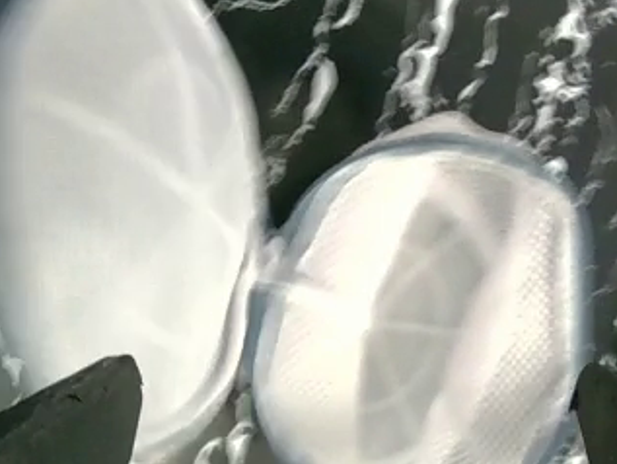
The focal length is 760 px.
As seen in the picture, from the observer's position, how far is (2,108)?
0.866ft

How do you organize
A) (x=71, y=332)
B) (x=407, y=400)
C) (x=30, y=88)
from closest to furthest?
(x=30, y=88)
(x=71, y=332)
(x=407, y=400)

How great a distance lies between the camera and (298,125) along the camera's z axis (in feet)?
1.119

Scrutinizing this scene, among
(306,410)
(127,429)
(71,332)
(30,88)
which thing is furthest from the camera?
(306,410)

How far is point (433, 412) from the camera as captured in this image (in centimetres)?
37.1

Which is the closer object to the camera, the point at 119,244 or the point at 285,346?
the point at 119,244

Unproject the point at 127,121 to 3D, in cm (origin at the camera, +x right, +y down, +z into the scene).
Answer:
(-6.5, -3.9, 28.2)

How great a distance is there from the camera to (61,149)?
27.2 cm

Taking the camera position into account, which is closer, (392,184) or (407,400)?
(392,184)

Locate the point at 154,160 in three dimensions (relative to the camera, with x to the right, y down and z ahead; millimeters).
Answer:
(-57, -26, 291)

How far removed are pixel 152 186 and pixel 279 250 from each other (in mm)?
61

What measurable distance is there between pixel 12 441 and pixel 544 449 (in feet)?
0.890

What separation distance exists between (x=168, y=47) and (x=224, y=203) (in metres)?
0.064

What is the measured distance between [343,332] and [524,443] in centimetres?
9.4

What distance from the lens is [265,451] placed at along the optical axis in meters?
0.383

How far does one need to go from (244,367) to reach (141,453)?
0.061 metres

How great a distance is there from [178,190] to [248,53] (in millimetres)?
65

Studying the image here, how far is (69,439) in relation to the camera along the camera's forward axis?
11.3 cm

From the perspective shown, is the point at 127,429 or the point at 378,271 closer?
the point at 127,429

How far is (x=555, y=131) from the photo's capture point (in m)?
0.442

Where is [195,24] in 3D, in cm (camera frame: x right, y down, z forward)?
(-4.2, -7.8, 29.5)

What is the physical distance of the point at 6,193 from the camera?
270mm

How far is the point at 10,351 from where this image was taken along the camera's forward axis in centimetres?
29.5
